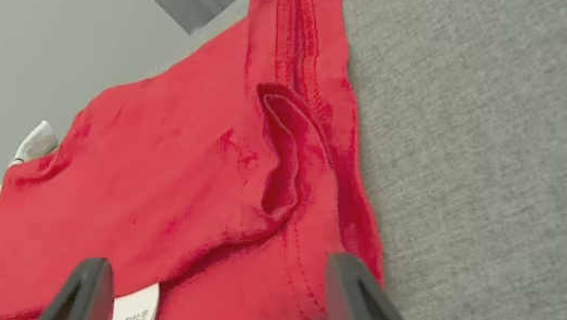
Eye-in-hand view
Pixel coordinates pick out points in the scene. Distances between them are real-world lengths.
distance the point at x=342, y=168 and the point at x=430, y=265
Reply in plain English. Straight line: 4.4 cm.
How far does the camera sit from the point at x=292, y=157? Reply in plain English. The camera is 17.2 cm from the point at x=292, y=157.
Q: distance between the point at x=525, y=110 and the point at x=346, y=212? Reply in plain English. My estimate is 5.3 cm.
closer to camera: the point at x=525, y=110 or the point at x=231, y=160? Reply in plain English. The closer one is the point at x=525, y=110.
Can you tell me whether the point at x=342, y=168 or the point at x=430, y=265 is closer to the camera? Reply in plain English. The point at x=430, y=265 is closer.
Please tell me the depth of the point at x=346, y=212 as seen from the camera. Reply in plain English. About 16.1 cm from the camera.
